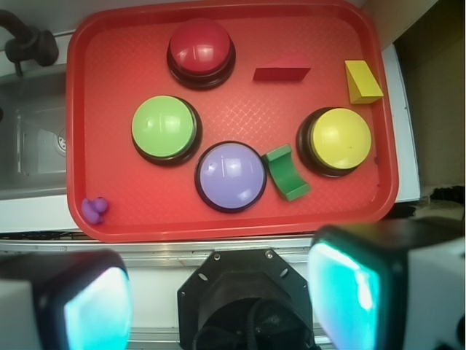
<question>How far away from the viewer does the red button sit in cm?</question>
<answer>About 28.7 centimeters</answer>
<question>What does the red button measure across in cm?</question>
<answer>About 7.3 centimeters</answer>
